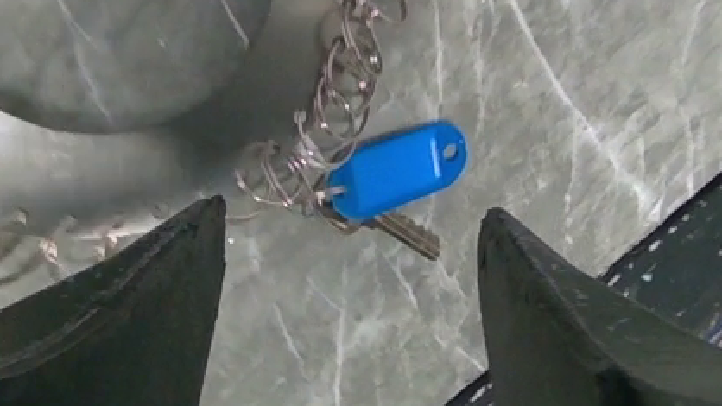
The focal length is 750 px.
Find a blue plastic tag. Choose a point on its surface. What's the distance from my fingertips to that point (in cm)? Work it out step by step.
Where the fingertips would meet: pixel (349, 218), depth ~ 14.9 cm
Blue plastic tag: pixel (405, 168), depth ~ 23.2 cm
Ahead = object depth - fingertip depth = 23.2 - 14.9 = 8.3 cm
Right of the fingertips ~ 1.4 cm
Down from the fingertips ~ -0.6 cm
Distance = sqrt(ahead**2 + right**2 + down**2) = sqrt(8.3**2 + 1.4**2 + (-0.6)**2) = 8.4 cm
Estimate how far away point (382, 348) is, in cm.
25.3
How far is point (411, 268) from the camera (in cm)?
24.9
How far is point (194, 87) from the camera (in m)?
0.20
